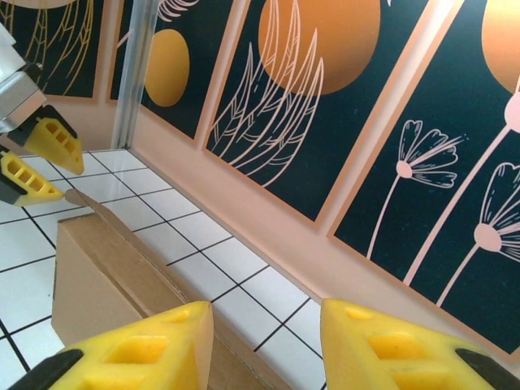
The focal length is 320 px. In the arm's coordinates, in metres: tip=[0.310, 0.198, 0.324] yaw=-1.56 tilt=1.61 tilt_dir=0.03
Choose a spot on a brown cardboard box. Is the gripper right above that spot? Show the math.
Brown cardboard box: pixel (114, 283)
Going straight down, the gripper lands: below the image
Gap right in the image: about -0.082 m
Gap up in the image: about 0.150 m
Image right, in the arm's axes = (cos(yaw), sin(yaw)) = (cos(-1.56), sin(-1.56)) = (0.011, -1.000)
Image up, in the arm's axes = (-sin(yaw), cos(yaw)) = (1.000, 0.011)
Move = gap right * image right + gap up * image up = -0.082 * (0.011, -1.000) + 0.150 * (1.000, 0.011) = (0.149, 0.084) m
New position = tip + move = (0.310, 0.198) + (0.149, 0.084) = (0.459, 0.282) m
Distance to move = sqrt(0.149^2 + 0.084^2) = 0.171 m
Lined up (within 0.02 m)? 0.171 >= 0.02, so no
